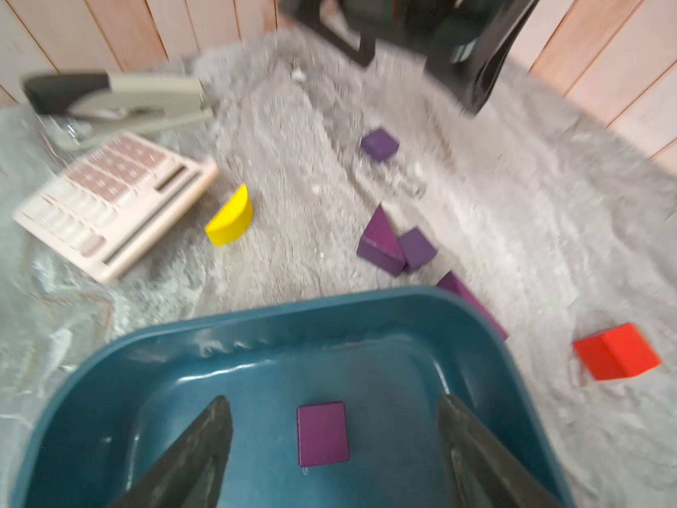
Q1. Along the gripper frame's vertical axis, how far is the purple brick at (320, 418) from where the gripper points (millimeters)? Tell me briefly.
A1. Just 70 mm down.

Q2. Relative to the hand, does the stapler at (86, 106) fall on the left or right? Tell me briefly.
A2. That's left.

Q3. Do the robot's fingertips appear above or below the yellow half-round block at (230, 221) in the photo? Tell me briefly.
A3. In the photo, the robot's fingertips are below the yellow half-round block at (230, 221).

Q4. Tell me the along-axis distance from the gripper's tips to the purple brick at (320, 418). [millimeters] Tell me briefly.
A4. Roughly 46 mm ahead of the tips.

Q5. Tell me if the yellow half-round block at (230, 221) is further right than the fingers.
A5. no

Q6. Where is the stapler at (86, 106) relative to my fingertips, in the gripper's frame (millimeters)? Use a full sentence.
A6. The gripper should go 247 mm left, 81 mm up and 242 mm forward.

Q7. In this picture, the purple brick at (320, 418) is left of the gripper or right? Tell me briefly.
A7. For the purple brick at (320, 418), it's left.

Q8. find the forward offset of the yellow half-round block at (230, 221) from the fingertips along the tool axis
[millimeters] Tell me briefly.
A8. Approximately 157 mm.

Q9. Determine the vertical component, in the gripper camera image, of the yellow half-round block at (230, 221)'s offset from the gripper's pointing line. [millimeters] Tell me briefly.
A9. 3 mm up.

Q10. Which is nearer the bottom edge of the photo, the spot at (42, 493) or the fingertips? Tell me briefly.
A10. The spot at (42, 493) is closer to the bottom edge than the fingertips.

